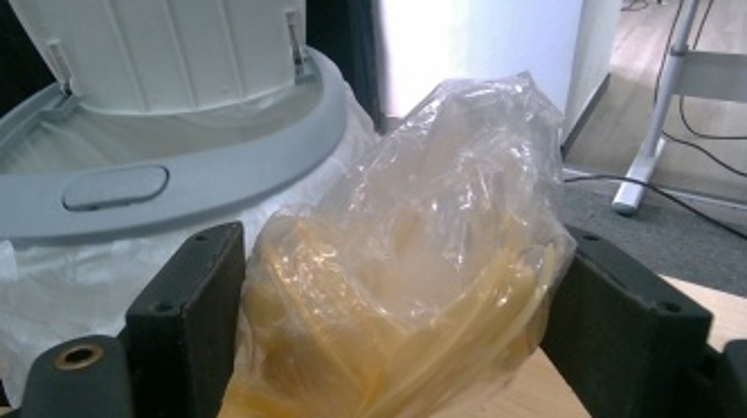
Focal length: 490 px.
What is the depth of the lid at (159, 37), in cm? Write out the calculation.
Physical span ≈ 15.9 cm
Endpoints: (30, 37), (302, 37)
Apparent span = 302 - 30 = 272 px
Depth = focal length * physical span / apparent span = 490 * 15.9 / 272 = 28.6 cm
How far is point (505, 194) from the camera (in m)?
0.089
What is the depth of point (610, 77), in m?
2.323
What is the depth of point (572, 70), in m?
1.592
